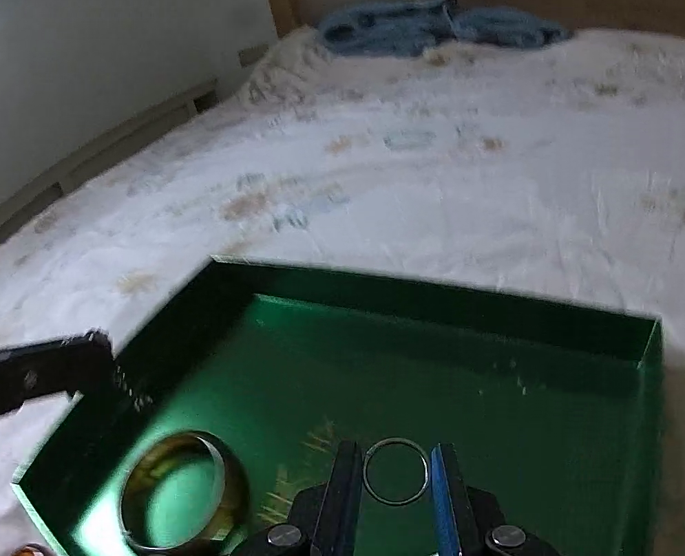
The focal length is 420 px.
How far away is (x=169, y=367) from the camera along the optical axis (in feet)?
0.895

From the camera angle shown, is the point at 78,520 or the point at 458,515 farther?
the point at 78,520

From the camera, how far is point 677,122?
477mm

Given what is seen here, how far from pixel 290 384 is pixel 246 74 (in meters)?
1.999

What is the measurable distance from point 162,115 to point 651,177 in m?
1.871

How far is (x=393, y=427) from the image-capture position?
192 mm

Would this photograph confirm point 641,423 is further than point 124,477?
No

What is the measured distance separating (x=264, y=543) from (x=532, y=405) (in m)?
0.153

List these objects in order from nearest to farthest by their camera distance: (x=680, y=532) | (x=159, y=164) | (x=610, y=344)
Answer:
(x=680, y=532) < (x=610, y=344) < (x=159, y=164)

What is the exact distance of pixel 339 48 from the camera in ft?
4.006

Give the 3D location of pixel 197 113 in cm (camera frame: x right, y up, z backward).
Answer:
(-71.7, 81.6, -188.5)

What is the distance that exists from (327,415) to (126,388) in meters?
0.145

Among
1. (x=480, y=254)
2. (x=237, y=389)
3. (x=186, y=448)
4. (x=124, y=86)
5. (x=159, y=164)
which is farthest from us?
(x=124, y=86)

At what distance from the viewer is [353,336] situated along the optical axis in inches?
9.85

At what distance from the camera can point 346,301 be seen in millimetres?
265

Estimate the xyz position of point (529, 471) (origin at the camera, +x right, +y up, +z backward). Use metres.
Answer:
(0.079, -0.081, -0.154)

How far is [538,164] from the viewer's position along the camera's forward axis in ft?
1.305

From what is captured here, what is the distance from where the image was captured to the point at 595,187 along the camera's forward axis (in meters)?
0.336

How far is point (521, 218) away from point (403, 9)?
1149 millimetres

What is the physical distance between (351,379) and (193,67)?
2060 millimetres

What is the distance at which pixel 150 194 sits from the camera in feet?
2.268

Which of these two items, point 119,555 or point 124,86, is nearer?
point 119,555

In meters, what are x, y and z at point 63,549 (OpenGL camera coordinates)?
(-0.148, -0.125, -0.147)
